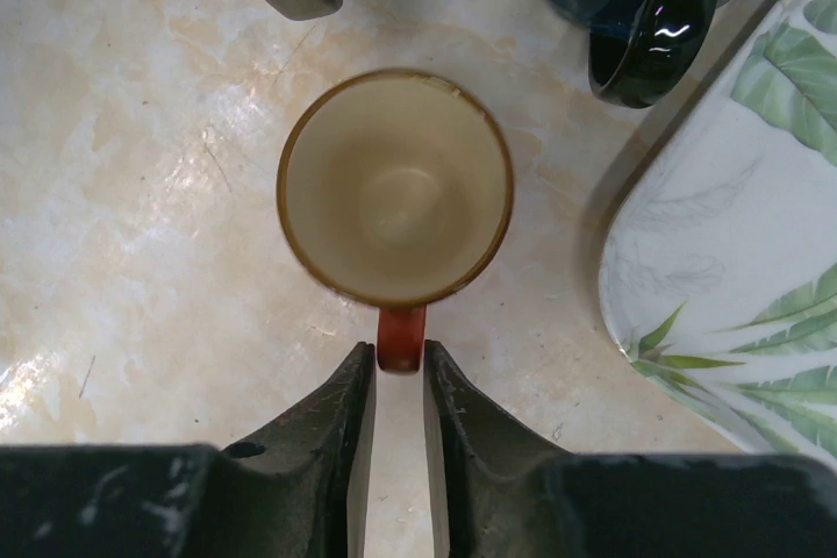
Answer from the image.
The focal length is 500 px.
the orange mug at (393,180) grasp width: 0.06 m
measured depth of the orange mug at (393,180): 0.13 m
